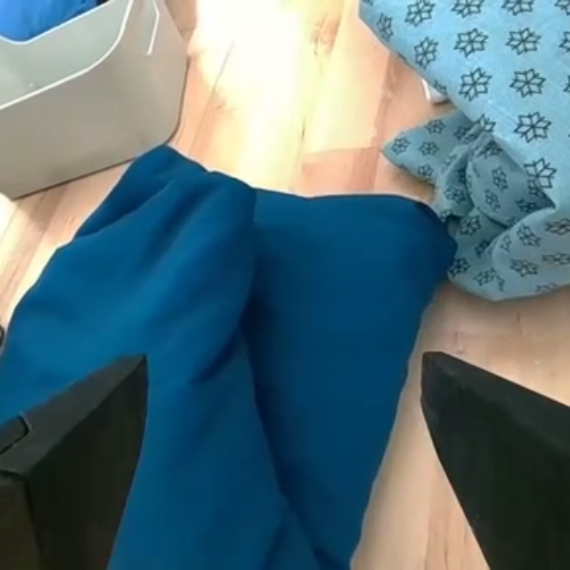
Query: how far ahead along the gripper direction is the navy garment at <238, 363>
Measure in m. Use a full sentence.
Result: Projected onto the approach axis, the distance from the fingertips to the navy garment at <238, 363> comes to 0.06 meters.
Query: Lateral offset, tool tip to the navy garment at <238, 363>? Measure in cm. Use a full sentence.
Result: Relative to the jaws, the side-to-side position of the navy garment at <238, 363> is 1 centimeter left.
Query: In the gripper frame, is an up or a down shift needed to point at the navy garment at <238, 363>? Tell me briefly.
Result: Move the gripper down.
